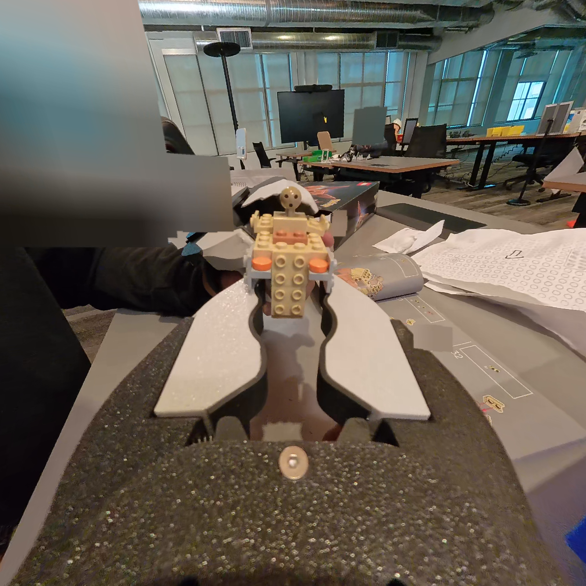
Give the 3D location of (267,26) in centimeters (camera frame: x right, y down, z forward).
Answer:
(-44.5, -465.5, 428.8)

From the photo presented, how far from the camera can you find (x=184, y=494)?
0.045 meters

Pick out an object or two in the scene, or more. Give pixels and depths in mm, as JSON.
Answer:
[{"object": "grey table", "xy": [555, 475], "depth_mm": 149}, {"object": "brown brick", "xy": [290, 237], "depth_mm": 111}, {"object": "dark box", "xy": [345, 200], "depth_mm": 478}, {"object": "open instruction booklet", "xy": [390, 273], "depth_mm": 300}]

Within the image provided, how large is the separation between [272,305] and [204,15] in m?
5.924

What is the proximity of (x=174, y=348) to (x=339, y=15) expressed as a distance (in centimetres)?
652.6

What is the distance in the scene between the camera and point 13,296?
0.703ft

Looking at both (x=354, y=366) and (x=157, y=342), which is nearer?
(x=354, y=366)

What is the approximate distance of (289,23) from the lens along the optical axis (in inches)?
169.57

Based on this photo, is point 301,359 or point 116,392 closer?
point 116,392

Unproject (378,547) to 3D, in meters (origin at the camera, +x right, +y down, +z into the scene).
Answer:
(0.014, 0.041, 0.040)

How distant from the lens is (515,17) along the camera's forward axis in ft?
15.470

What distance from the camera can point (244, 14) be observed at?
13.152 feet

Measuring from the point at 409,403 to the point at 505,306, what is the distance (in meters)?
0.307

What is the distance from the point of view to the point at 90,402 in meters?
0.223

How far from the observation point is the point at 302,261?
10.5 centimetres

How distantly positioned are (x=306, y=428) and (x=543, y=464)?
0.493 ft

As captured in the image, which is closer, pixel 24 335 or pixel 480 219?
pixel 24 335

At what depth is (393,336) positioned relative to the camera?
3.41 inches
